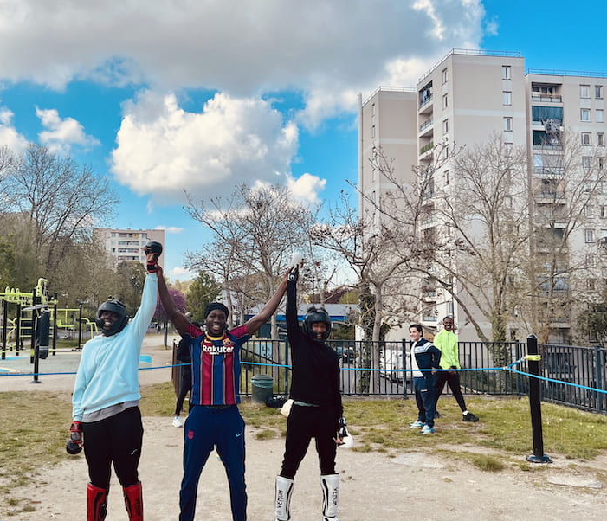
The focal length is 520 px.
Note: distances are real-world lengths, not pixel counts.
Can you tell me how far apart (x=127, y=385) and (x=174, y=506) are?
1.92m

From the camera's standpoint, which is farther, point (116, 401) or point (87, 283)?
point (87, 283)

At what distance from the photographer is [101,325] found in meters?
4.00

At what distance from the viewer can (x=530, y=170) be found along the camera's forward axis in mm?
37054

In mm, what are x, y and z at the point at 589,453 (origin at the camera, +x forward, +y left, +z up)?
(7276, -3953, -2672)

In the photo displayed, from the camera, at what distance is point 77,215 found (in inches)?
1546

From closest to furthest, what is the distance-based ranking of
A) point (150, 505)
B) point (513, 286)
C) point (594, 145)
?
point (150, 505)
point (513, 286)
point (594, 145)

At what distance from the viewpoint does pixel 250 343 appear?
15.2 m

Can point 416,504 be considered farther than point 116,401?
Yes

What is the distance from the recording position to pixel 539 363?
274 inches

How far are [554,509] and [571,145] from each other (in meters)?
25.9

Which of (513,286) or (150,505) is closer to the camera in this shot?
(150,505)

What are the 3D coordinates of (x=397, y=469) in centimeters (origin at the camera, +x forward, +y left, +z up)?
(649, -118, -262)

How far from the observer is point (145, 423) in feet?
30.3

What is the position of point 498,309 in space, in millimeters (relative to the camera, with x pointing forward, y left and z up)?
(22472, -8344, -2107)

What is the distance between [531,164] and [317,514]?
39792 mm

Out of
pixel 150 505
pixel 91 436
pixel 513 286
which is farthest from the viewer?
pixel 513 286

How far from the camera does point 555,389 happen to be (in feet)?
40.8

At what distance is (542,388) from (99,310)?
1172 cm

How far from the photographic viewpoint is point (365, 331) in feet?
78.6

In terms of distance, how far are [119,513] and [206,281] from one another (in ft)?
122

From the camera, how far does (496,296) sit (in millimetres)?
23313

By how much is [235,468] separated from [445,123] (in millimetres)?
42275
